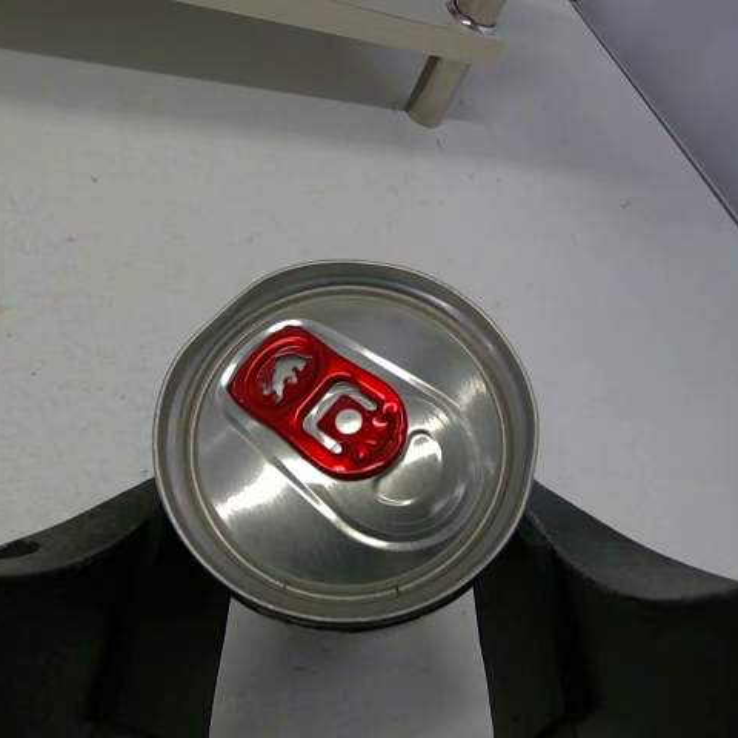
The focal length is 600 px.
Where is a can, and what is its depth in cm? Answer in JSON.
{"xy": [346, 426], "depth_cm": 9.1}
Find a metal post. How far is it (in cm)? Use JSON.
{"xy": [442, 76], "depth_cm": 35.1}
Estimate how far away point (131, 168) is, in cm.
26.5
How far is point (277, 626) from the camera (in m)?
0.190
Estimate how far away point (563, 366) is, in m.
0.307
